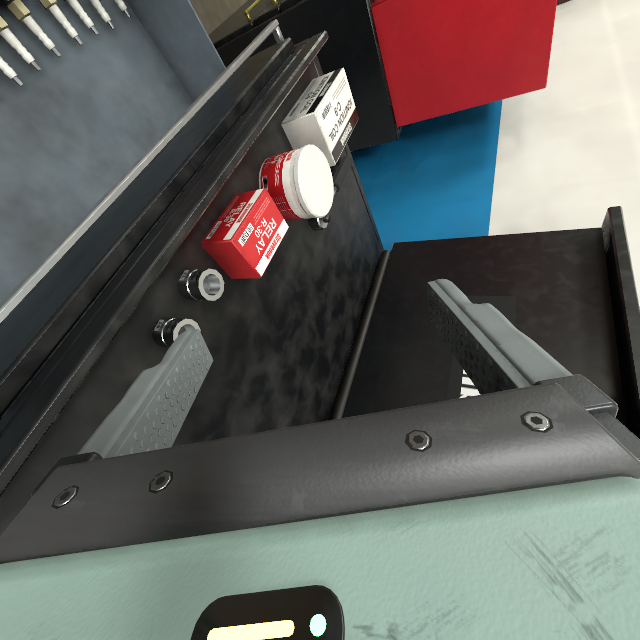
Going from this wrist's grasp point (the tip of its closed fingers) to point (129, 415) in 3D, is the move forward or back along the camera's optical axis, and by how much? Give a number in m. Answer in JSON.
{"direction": "back", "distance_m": 0.051}

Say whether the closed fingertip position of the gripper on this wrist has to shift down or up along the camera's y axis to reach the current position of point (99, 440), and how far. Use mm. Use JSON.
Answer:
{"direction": "down", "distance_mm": 35}

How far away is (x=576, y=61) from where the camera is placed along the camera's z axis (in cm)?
117.2

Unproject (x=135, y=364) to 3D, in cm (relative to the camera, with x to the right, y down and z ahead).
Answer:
(-17.7, 4.3, 29.7)

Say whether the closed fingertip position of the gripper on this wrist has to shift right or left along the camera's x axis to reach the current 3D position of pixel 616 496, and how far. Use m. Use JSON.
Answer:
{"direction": "right", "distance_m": 0.043}

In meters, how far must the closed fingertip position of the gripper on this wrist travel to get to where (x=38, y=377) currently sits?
0.240

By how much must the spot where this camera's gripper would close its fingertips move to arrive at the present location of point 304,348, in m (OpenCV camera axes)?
(-0.024, 0.049, 0.397)

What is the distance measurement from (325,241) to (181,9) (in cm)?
44.2

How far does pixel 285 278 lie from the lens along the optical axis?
491mm

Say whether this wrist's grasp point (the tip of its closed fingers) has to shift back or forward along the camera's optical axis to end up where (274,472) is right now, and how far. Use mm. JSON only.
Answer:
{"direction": "back", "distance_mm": 95}

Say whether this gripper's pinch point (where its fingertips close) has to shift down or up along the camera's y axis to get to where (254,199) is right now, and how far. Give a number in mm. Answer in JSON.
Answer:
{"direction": "up", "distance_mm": 142}

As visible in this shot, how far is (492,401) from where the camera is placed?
61mm

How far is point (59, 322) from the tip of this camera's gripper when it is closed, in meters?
0.243

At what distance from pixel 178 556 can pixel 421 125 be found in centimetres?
166.3

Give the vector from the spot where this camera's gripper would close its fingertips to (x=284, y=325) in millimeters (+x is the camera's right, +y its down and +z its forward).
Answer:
(-54, 7, 343)

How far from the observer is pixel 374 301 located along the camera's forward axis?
2.484 feet

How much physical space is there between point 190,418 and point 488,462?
36.1 cm

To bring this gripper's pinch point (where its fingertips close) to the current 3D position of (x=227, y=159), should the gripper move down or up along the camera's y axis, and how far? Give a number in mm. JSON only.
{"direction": "up", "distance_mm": 181}

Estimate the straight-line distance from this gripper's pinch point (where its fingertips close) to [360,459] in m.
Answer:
0.100

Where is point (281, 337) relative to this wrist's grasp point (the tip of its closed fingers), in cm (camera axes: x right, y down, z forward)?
(-5.8, 2.6, 33.8)
